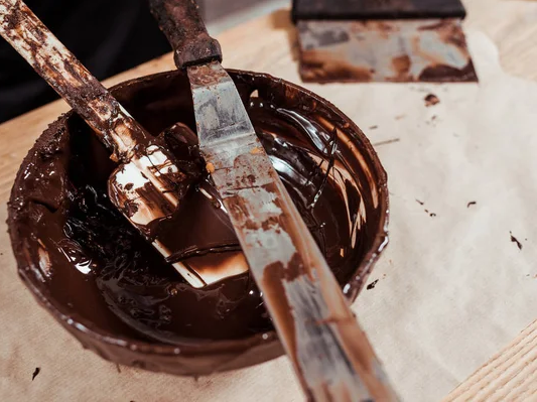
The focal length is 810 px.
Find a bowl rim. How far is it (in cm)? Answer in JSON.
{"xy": [221, 344], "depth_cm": 41.9}
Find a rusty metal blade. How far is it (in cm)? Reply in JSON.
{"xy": [384, 50], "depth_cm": 71.4}
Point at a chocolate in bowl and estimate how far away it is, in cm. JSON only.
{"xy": [138, 276], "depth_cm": 53.2}
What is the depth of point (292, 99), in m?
0.544
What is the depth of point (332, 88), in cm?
69.3
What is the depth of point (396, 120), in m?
0.666
